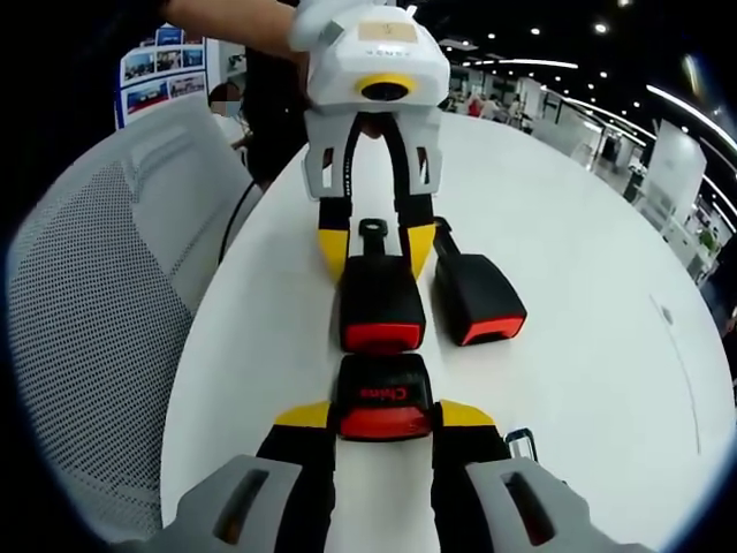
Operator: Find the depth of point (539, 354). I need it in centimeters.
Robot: I'd estimate 15.3 cm.
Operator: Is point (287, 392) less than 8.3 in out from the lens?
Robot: Yes.
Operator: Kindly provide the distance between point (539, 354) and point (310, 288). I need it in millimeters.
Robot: 191 mm
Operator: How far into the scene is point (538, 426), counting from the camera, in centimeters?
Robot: Estimated at 11.5 cm.
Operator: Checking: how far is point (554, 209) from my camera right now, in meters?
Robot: Depth: 0.330 m.
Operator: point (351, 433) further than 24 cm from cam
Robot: No.
